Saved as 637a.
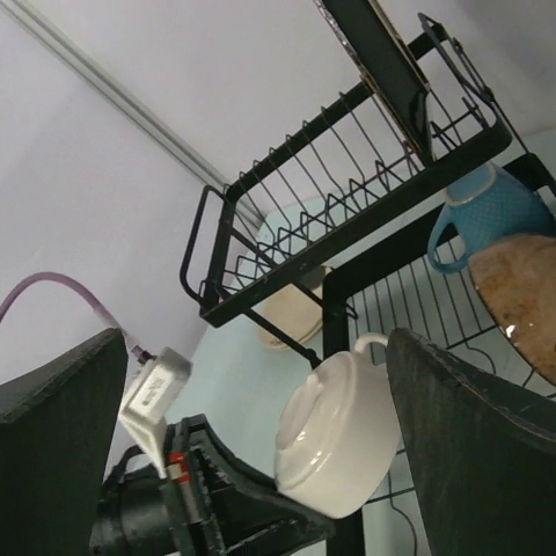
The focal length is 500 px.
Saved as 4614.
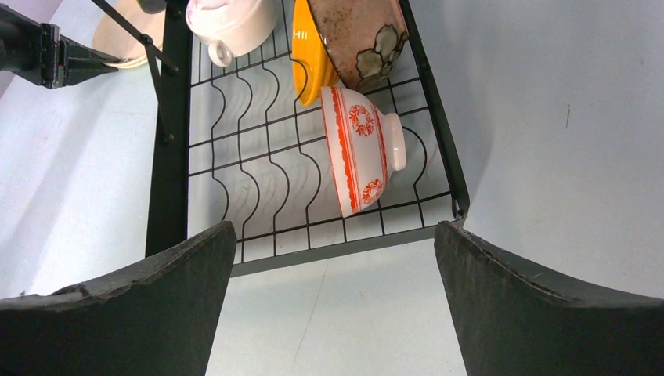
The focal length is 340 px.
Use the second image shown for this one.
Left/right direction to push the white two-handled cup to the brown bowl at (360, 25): right.
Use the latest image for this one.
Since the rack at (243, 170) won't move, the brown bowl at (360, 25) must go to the left in the image to meet it.
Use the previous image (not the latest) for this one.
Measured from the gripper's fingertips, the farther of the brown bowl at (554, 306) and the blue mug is the blue mug.
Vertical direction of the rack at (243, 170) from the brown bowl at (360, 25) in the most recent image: down
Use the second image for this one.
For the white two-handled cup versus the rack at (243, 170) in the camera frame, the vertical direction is up.
